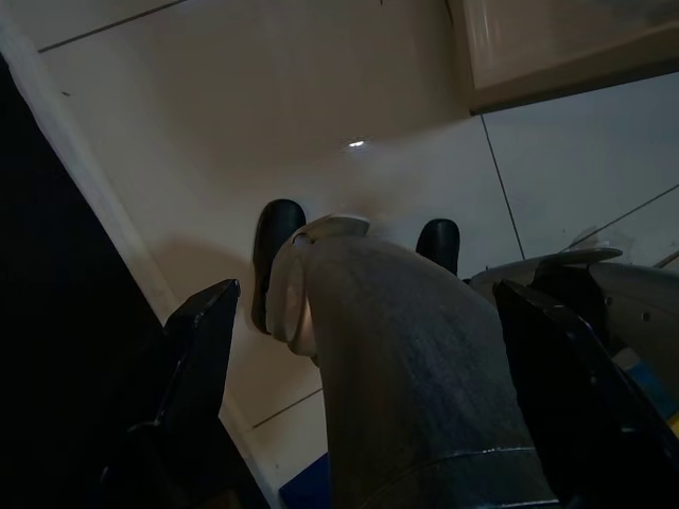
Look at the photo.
Q1. Please report the distance between the lens and the black shoe at 277,225. Report lengths in millimetres.
A1. ~589 mm

Q2. Where in the image do you see a grey trouser leg, and how far from the camera (in millimetres)?
A2. 408,371, 123 mm

